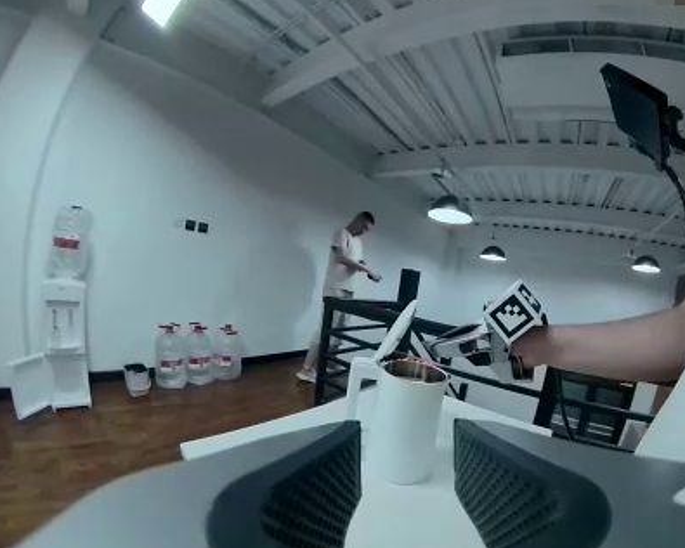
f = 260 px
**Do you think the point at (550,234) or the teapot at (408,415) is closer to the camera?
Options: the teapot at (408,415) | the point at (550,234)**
the teapot at (408,415)

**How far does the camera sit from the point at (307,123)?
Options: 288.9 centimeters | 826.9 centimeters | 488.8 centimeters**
288.9 centimeters

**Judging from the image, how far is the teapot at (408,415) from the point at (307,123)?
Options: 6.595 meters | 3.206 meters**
3.206 meters

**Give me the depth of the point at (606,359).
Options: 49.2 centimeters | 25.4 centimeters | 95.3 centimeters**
25.4 centimeters

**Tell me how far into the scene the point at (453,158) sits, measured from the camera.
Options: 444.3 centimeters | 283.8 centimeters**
283.8 centimeters

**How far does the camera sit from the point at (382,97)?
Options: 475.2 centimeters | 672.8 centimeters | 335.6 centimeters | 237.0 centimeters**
237.0 centimeters

